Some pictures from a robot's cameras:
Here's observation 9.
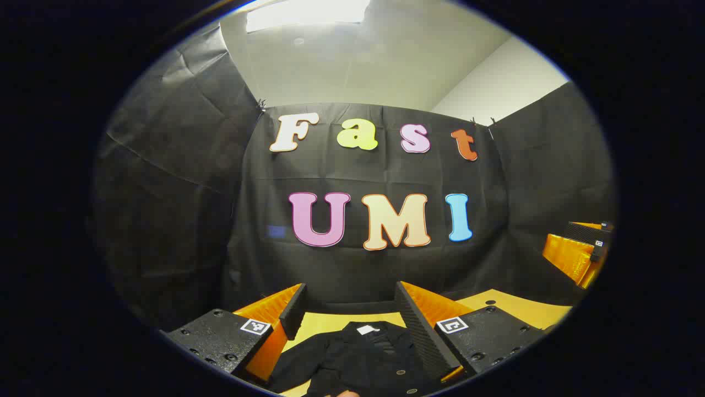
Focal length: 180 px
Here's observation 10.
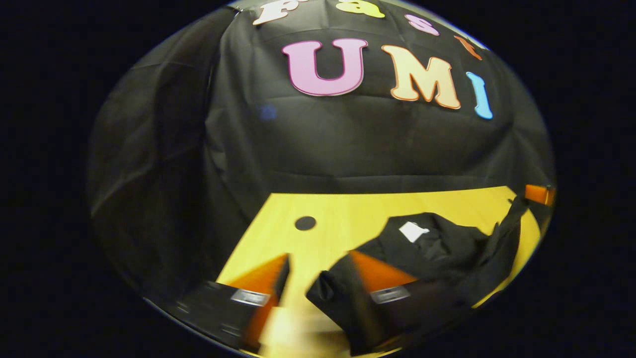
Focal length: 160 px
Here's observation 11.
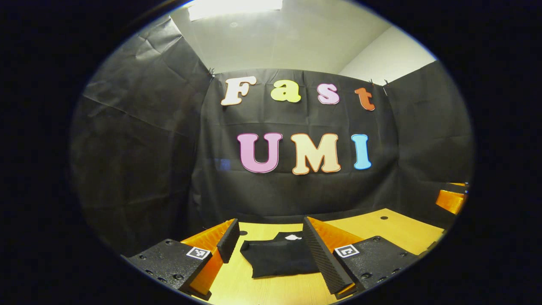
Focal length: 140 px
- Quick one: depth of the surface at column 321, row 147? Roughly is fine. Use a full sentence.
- The range from the camera to the surface at column 321, row 147 is 85 cm.
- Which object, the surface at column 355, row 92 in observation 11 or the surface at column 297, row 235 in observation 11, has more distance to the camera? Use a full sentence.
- When the surface at column 355, row 92 in observation 11 and the surface at column 297, row 235 in observation 11 are compared by camera distance, the farther is the surface at column 355, row 92 in observation 11.
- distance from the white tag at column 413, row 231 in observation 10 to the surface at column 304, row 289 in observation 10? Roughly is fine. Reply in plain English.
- Straight-line distance, the white tag at column 413, row 231 in observation 10 to the surface at column 304, row 289 in observation 10: 25 cm.
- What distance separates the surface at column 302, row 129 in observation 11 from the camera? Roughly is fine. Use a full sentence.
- The camera sees the surface at column 302, row 129 in observation 11 at a depth of 89 cm.
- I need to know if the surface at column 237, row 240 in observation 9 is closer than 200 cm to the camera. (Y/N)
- Y
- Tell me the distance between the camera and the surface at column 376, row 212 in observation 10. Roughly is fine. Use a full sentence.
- The surface at column 376, row 212 in observation 10 has a depth from the camera of 36 cm.
